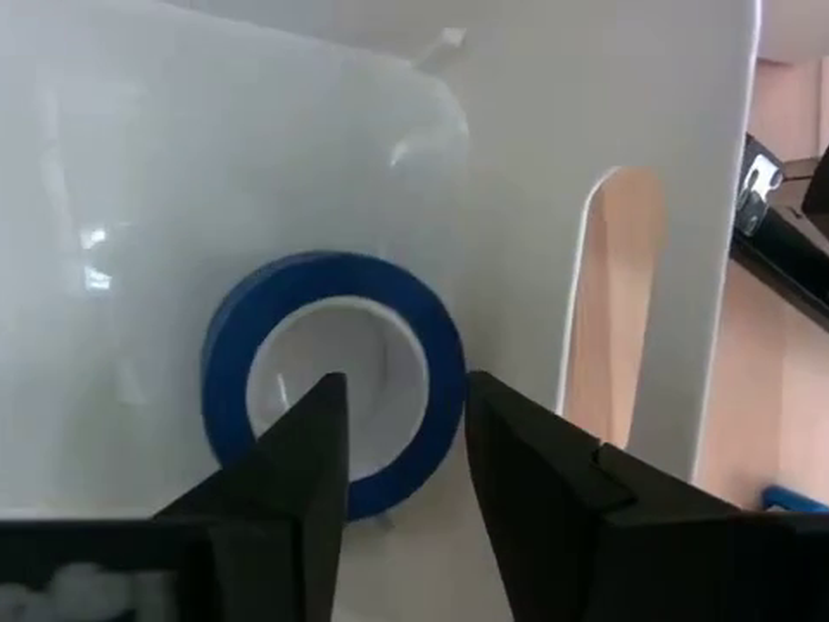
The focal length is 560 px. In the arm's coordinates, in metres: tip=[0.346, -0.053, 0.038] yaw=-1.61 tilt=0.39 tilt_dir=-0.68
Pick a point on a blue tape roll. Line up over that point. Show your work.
Blue tape roll: pixel (441, 384)
Spot straight below the gripper: (370, 376)
Error right in the picture ≈ 0.011 m
Error up in the picture ≈ 0.001 m
Picture right, in the arm's axes = (cos(yaw), sin(yaw)) = (cos(-1.61), sin(-1.61)) = (-0.039, -0.999)
Picture up, in the arm's axes = (-sin(yaw), cos(yaw)) = (0.999, -0.039)
Move = error right × picture right + error up × picture up = 0.011 × (-0.039, -0.999) + 0.001 × (0.999, -0.039) = (0.001, -0.011) m
Goal = tip + move = (0.346, -0.053) + (0.001, -0.011) = (0.347, -0.064) m
Distance to move = √(0.001² + (-0.011)²) = 0.011 m
Lined up before moving (within 0.02 m)? 0.011 < 0.02, so yes
